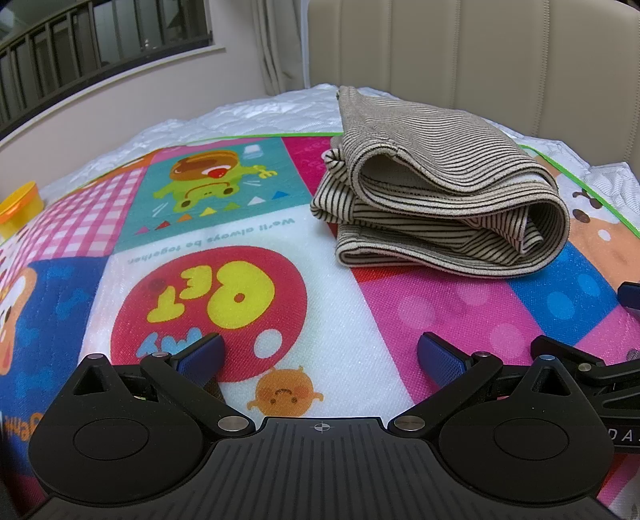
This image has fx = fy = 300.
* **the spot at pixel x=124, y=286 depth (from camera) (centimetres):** 18.9
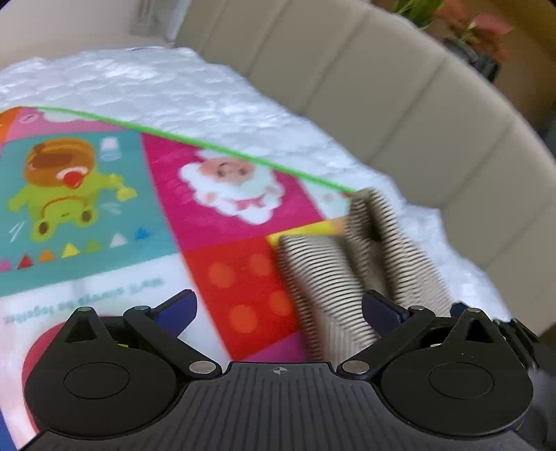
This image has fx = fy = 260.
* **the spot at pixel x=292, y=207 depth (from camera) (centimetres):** 31.2
